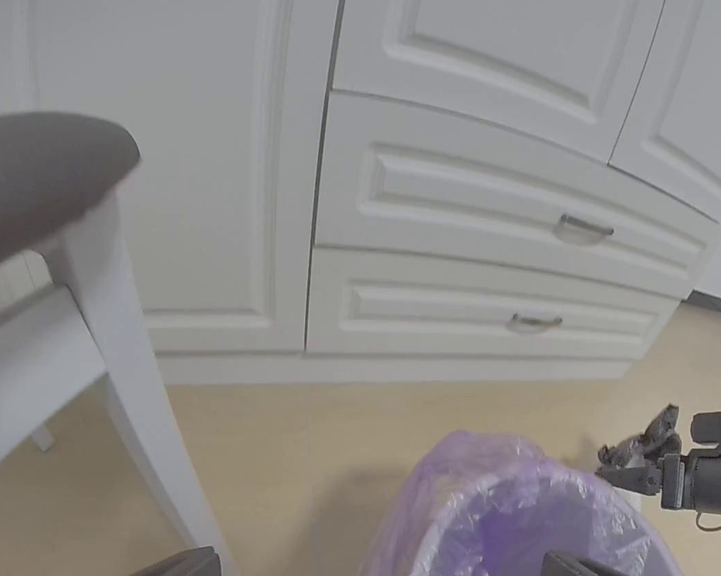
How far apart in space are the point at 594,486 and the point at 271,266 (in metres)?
0.44

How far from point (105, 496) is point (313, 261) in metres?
0.43

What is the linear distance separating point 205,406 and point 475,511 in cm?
47.0

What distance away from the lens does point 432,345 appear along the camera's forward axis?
595 millimetres

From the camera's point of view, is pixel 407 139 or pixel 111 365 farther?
pixel 407 139

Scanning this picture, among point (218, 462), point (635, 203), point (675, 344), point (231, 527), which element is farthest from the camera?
point (675, 344)

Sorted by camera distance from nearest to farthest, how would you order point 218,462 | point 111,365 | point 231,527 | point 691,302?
point 111,365, point 231,527, point 218,462, point 691,302

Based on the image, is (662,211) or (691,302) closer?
(662,211)

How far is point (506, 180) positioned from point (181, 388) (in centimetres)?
59.0

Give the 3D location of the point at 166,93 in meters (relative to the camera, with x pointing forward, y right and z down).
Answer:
(0.347, -0.203, -0.218)

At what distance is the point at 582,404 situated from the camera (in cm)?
66.4

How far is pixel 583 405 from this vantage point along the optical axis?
2.165 ft

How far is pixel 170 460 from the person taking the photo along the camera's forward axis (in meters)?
0.17

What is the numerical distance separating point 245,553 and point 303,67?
0.55 m

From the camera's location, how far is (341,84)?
1.239 ft

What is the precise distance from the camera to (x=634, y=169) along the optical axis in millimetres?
467

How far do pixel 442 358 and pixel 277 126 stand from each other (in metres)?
0.45

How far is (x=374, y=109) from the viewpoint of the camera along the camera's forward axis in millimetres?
393

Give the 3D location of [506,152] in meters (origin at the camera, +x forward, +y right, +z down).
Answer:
(0.437, 0.181, -0.180)

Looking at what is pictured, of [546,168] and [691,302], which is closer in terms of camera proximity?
[546,168]

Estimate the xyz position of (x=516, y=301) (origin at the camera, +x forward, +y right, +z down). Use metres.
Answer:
(0.572, 0.261, 0.014)

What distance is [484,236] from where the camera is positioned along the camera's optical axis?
49.6 cm

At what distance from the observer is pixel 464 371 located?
2.138 ft
